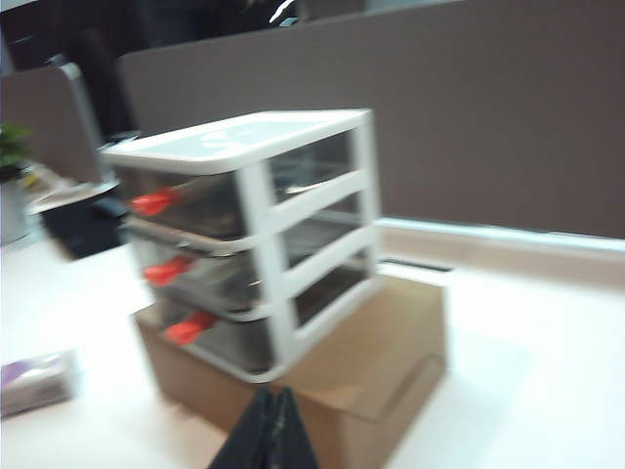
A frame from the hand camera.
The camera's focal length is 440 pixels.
[INFO] straight-line distance point (x=17, y=455) to the pack @ (x=34, y=382) (millimetres): 67
[INFO] point (x=343, y=79) depth value (millimetres): 700
[INFO] the pack @ (x=34, y=382) depth (millimetres): 428
[INFO] point (x=57, y=310) depth value (millimetres): 627
[INFO] point (x=238, y=392) distance from lens (millimetres): 332
[INFO] range to point (x=586, y=106) (millimetres): 543
